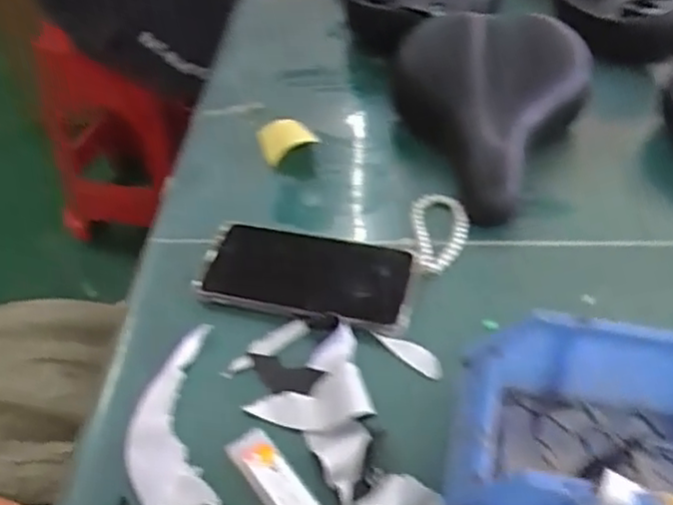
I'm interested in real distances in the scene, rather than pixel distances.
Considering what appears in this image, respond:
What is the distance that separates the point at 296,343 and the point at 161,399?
0.334ft

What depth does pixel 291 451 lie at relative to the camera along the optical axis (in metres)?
0.450

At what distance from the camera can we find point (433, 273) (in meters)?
0.565

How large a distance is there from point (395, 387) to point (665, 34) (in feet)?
1.859

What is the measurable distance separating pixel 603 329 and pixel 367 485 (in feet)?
0.555

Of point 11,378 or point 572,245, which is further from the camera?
point 11,378

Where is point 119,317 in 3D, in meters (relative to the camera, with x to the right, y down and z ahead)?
(-0.325, 0.098, 1.044)

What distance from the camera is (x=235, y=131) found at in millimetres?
735

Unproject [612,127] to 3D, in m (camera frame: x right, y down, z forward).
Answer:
(0.275, -0.125, 0.693)

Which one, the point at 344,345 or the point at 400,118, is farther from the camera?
the point at 400,118

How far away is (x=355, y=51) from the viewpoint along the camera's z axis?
34.87 inches

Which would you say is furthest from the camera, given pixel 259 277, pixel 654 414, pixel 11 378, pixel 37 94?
pixel 37 94

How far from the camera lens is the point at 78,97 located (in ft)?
5.022

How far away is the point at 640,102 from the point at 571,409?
1.202 ft

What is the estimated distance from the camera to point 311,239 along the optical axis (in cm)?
57.6

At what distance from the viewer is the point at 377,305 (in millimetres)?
518

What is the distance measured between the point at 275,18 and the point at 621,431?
79.8cm

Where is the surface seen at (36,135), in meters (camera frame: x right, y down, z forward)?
(-0.726, -0.284, 1.687)

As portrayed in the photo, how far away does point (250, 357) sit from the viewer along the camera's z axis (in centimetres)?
50.4

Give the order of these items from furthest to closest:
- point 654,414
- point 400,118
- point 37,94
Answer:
1. point 37,94
2. point 400,118
3. point 654,414

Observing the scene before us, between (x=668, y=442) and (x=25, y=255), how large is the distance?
1816 millimetres

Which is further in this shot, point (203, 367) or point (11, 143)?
point (11, 143)

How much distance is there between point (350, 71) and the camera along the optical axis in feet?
2.781
